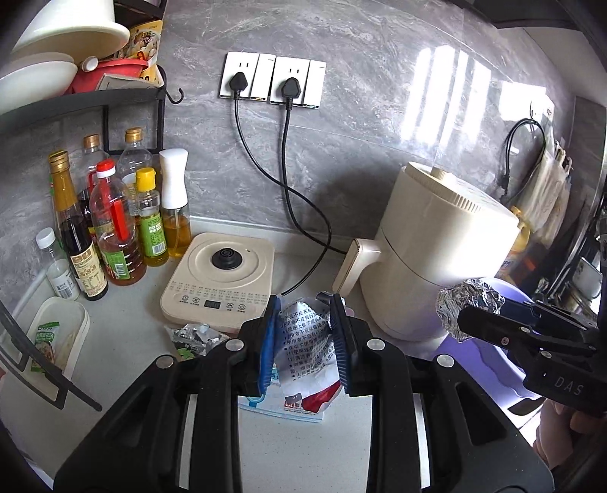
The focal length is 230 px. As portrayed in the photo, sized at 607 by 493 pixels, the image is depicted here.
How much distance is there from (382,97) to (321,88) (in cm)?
11.4

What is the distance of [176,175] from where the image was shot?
0.348 meters

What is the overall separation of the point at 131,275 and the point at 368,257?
1.325 feet

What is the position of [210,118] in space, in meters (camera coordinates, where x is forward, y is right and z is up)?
(0.360, -0.169, 0.228)

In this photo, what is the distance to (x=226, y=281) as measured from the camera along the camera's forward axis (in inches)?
14.42

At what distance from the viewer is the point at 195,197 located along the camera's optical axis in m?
0.446

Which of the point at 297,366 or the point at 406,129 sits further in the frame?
the point at 406,129

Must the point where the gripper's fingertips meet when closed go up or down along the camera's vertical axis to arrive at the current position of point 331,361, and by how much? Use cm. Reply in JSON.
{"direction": "down", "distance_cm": 2.4}

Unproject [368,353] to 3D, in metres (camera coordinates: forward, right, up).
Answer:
(0.076, 0.024, -0.040)

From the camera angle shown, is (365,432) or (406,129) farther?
(406,129)

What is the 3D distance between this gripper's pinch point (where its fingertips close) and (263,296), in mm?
237

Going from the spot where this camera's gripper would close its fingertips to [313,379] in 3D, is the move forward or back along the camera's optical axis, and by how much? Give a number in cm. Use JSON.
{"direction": "back", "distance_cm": 3.0}

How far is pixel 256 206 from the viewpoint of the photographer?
46.5 centimetres

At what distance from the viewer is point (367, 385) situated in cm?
6.7

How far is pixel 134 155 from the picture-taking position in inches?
12.45

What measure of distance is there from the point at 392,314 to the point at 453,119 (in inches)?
16.17

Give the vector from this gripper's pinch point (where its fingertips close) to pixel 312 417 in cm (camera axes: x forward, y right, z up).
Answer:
(8.3, 1.1, -16.6)

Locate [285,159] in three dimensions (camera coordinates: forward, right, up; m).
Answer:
(0.414, -0.033, 0.157)

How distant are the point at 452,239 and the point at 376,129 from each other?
9.96 inches

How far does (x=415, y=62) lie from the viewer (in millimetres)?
302

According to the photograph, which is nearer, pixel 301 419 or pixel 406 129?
pixel 301 419

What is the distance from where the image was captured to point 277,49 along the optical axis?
29.7 centimetres

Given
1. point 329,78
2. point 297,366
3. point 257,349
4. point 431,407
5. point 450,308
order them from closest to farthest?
point 431,407
point 257,349
point 297,366
point 450,308
point 329,78

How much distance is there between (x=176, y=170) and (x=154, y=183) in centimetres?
4.4

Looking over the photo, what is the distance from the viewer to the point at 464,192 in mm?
259

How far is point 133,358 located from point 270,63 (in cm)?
50.3

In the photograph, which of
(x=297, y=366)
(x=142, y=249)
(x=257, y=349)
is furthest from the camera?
(x=142, y=249)
